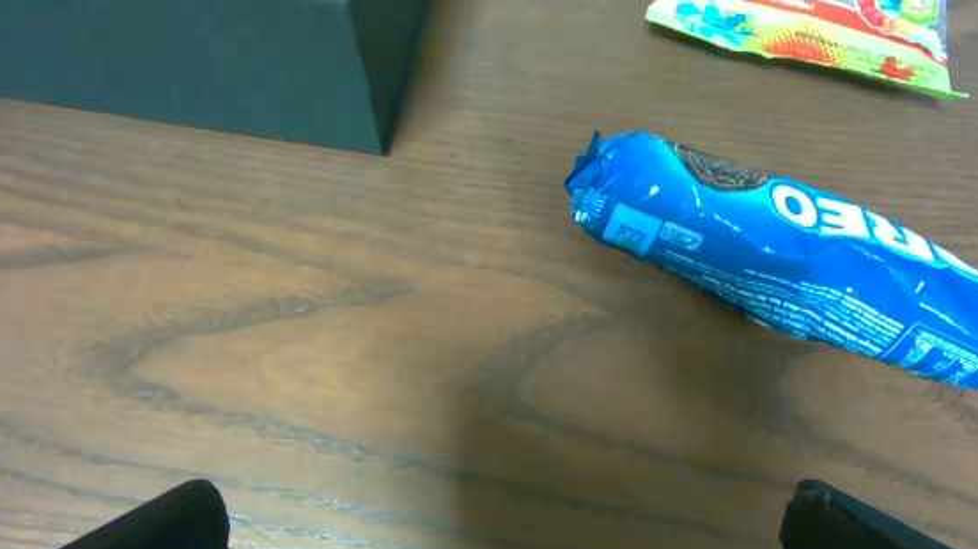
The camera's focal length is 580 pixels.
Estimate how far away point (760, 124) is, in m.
0.259
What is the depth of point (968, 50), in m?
0.282
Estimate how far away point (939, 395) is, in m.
0.215
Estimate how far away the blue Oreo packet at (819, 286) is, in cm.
20.0
